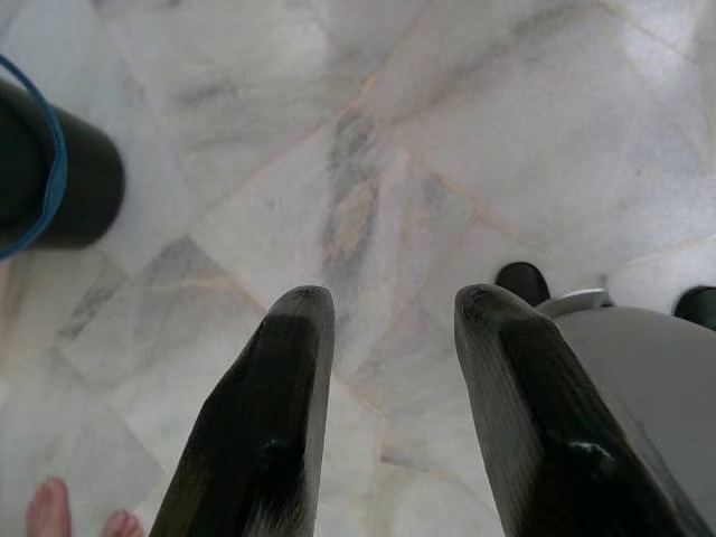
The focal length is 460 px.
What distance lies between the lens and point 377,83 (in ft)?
2.181

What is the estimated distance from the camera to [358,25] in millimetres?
671

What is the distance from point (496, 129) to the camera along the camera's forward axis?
629 millimetres

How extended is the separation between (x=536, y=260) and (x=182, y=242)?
0.546 metres

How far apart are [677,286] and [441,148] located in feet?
1.166

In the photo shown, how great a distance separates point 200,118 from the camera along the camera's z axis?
732 mm

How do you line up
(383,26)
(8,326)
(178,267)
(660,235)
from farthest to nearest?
(8,326) > (178,267) > (383,26) > (660,235)

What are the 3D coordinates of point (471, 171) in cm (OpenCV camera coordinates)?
(15.0, -14.3, 63.6)

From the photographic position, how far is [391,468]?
2.193 feet

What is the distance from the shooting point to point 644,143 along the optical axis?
591mm

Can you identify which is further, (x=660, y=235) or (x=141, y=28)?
(x=141, y=28)

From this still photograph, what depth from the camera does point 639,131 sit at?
0.592 meters

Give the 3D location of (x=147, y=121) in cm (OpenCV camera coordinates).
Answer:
(-36.5, -25.8, 76.1)

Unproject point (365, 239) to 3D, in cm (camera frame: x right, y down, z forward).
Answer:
(0.2, -5.0, 67.1)

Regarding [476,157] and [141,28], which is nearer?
[476,157]

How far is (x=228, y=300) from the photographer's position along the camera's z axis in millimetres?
725

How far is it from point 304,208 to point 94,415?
0.539 m

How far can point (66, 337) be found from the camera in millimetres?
826

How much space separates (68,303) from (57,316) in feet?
0.114

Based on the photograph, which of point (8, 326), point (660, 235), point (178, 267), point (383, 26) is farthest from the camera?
point (8, 326)

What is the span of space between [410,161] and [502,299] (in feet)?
1.942

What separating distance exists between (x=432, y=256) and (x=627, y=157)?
0.285 m

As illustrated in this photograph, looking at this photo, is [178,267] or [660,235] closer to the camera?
[660,235]
